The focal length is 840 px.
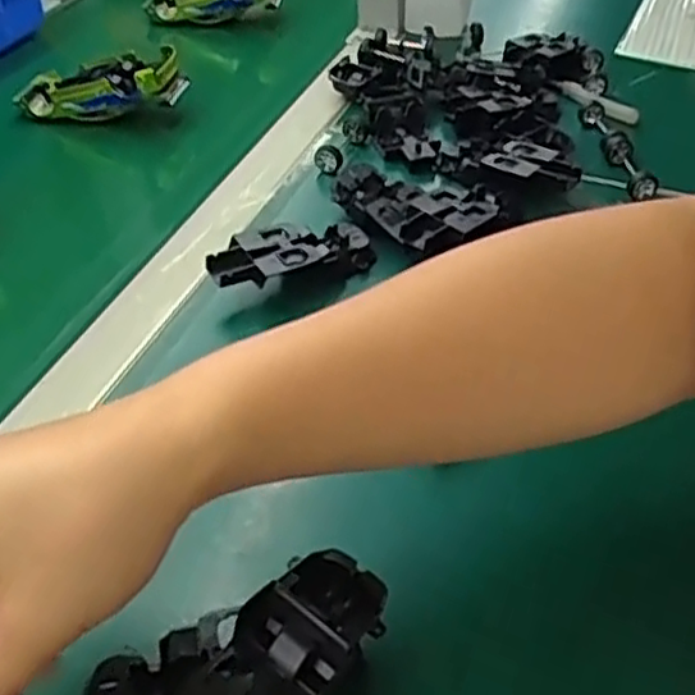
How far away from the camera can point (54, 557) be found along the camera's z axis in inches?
9.90

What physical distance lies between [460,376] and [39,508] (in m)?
0.136

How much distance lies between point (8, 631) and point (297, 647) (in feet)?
0.340

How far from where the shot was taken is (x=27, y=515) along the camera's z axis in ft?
0.819

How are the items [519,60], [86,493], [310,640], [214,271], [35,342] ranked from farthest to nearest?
[519,60] → [35,342] → [214,271] → [310,640] → [86,493]

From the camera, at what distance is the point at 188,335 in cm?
46.5

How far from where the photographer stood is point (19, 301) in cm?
57.6

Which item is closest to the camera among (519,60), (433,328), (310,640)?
(433,328)

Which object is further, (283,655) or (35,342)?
(35,342)

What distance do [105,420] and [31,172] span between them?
0.406 m

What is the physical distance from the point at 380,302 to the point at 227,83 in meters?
0.559

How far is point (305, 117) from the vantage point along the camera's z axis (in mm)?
632

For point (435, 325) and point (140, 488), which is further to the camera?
point (435, 325)

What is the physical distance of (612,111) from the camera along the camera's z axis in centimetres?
62.5

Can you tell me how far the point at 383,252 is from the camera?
50.9 centimetres

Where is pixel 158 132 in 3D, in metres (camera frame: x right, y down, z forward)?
(-0.149, -0.169, 0.662)

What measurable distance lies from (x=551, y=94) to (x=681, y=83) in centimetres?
13.0

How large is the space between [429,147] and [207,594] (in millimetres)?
350

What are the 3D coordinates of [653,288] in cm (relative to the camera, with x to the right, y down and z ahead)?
(10.8, -2.1, 29.2)

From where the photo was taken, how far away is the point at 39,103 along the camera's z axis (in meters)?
0.648

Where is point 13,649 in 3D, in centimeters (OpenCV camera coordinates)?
(-9.7, 8.8, 25.5)

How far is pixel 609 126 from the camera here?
0.614 metres
